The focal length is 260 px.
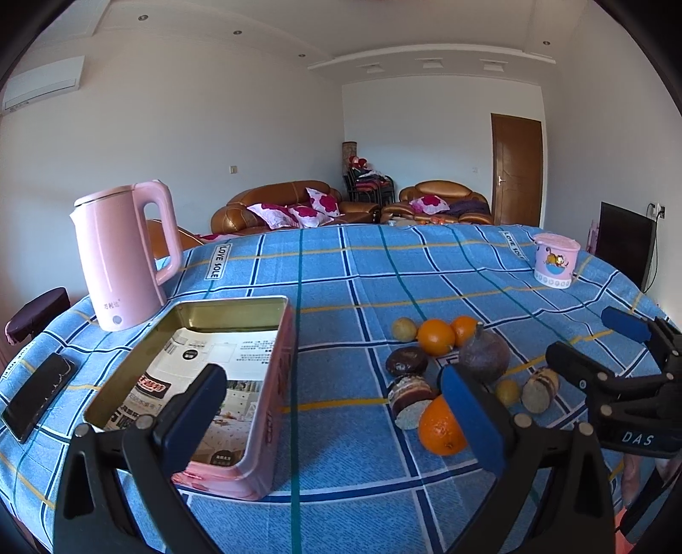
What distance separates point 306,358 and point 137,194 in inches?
13.67

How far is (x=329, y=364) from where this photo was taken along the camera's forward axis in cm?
24.5

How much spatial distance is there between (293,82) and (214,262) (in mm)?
3832

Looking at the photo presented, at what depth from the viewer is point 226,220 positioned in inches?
89.51

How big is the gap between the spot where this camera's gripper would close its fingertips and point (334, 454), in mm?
81

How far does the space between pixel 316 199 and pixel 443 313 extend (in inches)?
118.63

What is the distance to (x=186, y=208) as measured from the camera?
2.135 metres

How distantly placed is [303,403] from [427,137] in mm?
4507

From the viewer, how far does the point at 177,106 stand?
1.683 meters

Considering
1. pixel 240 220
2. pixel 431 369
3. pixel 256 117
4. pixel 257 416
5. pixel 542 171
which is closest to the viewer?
pixel 257 416

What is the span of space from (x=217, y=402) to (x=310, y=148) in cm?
405.2

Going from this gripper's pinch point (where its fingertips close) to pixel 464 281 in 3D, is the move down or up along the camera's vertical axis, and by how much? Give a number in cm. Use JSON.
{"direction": "up", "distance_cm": 5.1}

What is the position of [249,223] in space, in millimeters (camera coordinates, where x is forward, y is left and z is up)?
(2308, 792, 639)

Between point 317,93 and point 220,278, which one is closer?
point 220,278

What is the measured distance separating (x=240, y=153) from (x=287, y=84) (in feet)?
4.712

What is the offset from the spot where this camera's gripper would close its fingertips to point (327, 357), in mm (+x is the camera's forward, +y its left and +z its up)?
(124, 6, -31)

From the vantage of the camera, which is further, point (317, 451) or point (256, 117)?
point (256, 117)

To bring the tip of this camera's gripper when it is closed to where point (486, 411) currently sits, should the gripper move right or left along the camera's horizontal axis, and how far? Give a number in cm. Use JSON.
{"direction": "right", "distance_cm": 5.2}

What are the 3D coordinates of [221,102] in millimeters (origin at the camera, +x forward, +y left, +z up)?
(2083, 1217, 2044)

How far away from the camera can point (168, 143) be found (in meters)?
1.767

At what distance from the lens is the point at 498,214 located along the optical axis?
3457 millimetres

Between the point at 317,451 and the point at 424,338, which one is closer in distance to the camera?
the point at 317,451

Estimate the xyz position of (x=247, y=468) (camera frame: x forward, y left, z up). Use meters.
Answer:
(0.110, 0.046, -0.094)

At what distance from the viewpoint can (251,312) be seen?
0.290 metres

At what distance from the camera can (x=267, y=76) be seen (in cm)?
243.8

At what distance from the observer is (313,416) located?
0.189m

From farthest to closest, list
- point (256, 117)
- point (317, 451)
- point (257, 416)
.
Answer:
point (256, 117) → point (317, 451) → point (257, 416)
